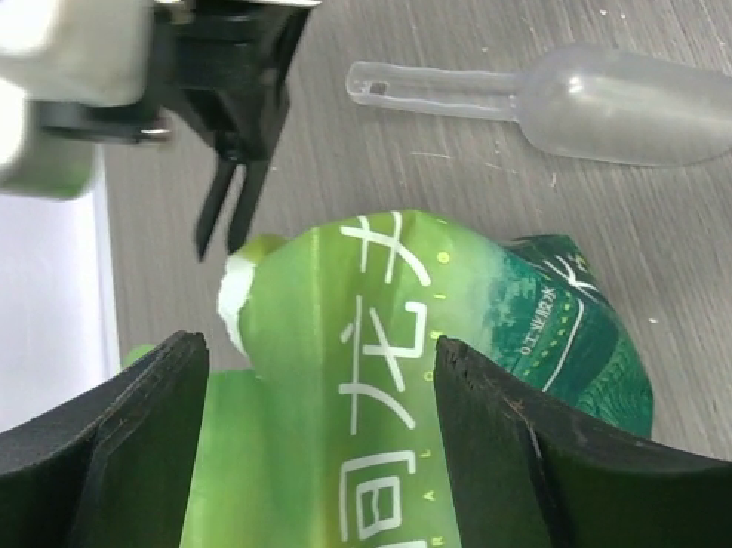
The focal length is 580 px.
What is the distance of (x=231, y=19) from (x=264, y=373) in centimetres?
10.5

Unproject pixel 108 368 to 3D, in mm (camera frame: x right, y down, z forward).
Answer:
(-235, 86, 516)

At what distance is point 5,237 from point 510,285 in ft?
1.481

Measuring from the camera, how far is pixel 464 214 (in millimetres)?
370

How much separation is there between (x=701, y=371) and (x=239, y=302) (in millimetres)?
243

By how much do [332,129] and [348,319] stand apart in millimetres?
277

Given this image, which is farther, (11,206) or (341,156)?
(11,206)

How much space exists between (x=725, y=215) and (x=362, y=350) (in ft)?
0.746

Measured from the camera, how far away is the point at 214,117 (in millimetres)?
218

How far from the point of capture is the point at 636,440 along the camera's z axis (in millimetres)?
83

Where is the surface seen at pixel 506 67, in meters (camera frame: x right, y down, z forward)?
(0.087, -0.130, 0.370)

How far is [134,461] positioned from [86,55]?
0.060m

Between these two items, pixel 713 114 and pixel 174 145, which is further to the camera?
pixel 174 145

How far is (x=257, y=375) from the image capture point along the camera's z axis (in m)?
0.187

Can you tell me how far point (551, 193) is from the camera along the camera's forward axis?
347mm

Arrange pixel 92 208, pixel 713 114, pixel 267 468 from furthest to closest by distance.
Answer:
pixel 92 208 > pixel 713 114 > pixel 267 468

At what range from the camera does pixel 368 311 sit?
18.6 cm

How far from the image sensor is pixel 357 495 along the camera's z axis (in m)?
0.174

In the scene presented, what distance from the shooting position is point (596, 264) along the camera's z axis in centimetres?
33.0

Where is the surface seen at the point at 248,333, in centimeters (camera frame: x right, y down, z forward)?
(-3.7, 1.9, 18.1)

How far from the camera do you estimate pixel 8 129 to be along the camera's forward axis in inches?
2.90

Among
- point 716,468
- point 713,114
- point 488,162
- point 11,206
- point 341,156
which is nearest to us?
point 716,468

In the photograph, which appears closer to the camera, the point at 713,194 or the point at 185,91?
the point at 185,91
